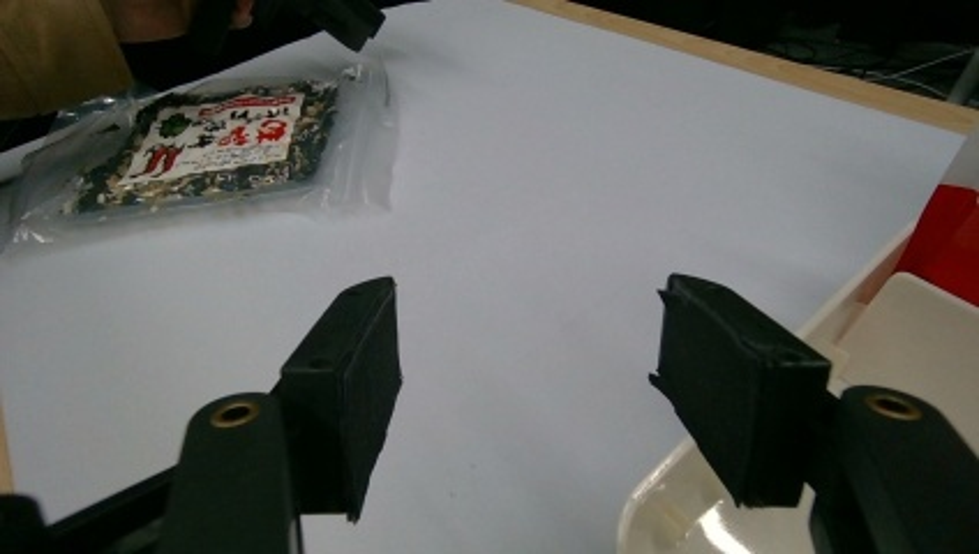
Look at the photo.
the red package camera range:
18cm.
